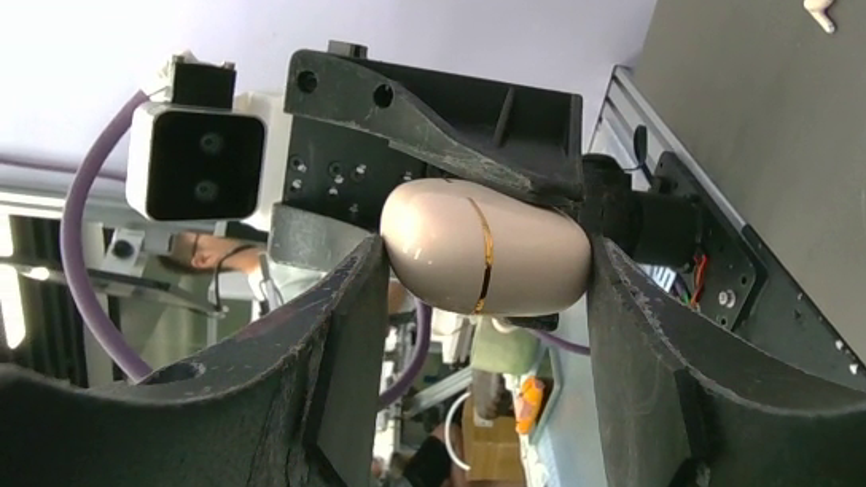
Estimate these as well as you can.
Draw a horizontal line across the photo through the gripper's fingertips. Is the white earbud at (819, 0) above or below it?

above

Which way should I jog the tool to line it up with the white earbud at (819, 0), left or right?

right

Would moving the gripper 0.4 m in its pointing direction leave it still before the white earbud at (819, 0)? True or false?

false

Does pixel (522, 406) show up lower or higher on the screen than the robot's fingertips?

lower

